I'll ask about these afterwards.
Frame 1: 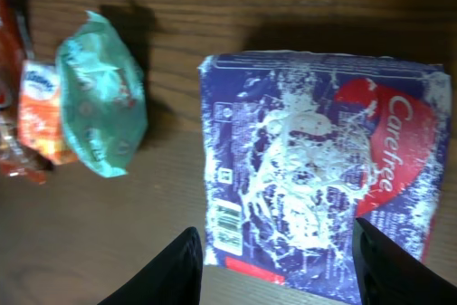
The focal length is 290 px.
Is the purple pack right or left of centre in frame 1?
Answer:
right
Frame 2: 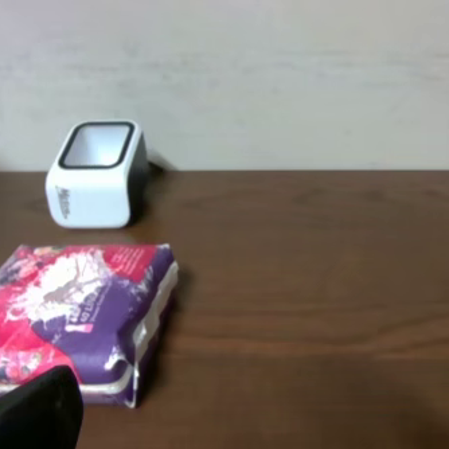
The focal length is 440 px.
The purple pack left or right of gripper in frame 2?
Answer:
left
